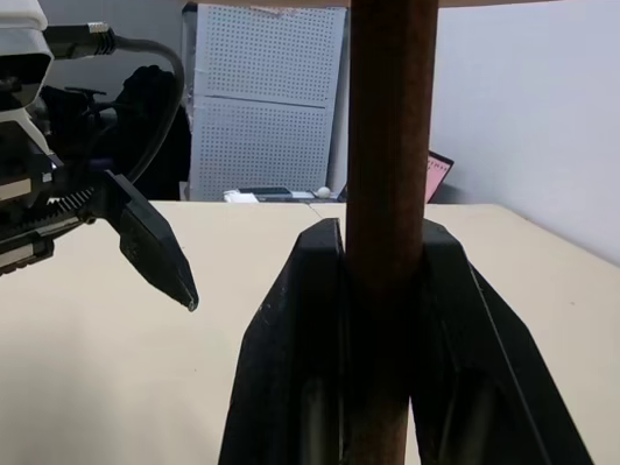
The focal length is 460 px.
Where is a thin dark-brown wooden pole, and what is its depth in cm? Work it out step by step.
Location: (393, 0)
Endpoints: (347, 217), (421, 219)
Span in the image = √((421 − 347)² + (219 − 217)²) = 74 px
True span ≈ 1.1 cm
Distance from the camera = focal length × true span / span in the image = 460 × 1.1 / 74 = 6.8 cm
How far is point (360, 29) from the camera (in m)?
0.07
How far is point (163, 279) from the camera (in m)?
0.16
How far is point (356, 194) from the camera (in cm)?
7.1
